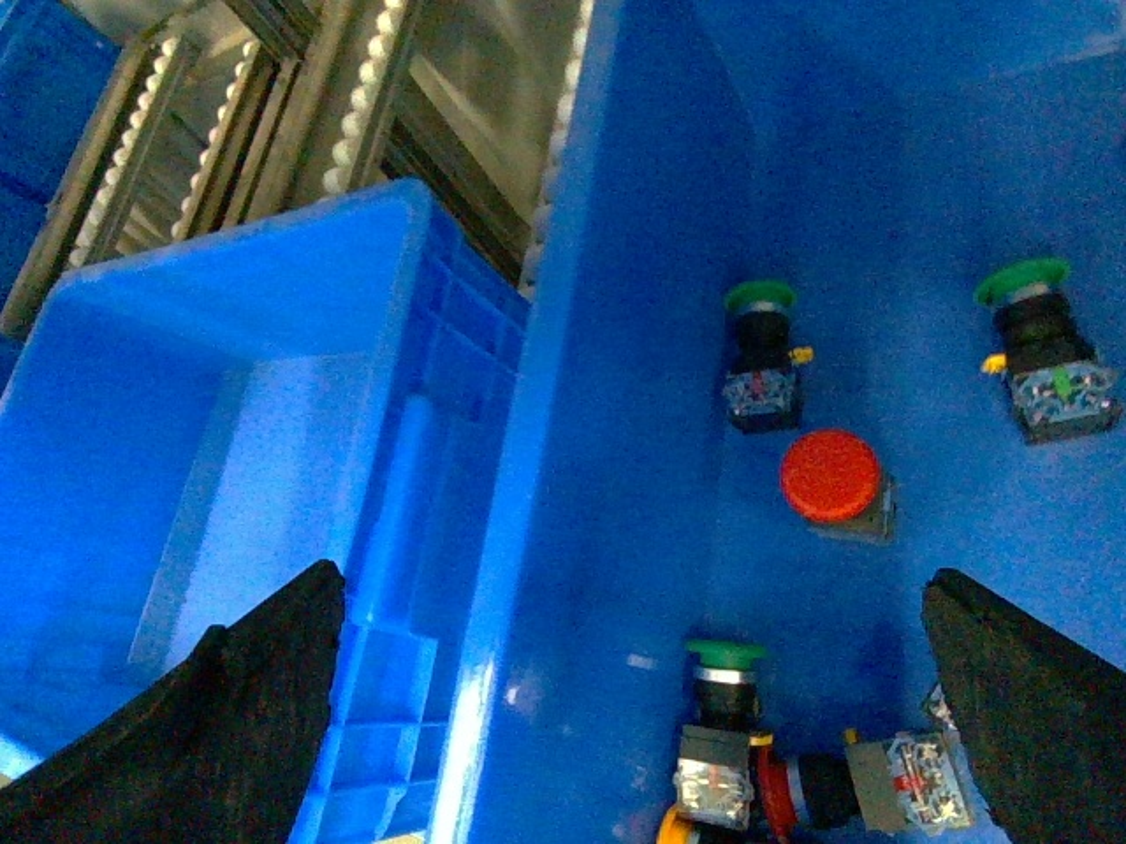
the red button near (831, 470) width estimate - 37 mm
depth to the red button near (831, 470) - 279 mm
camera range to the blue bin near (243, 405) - 632 mm
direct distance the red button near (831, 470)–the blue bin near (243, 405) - 531 mm
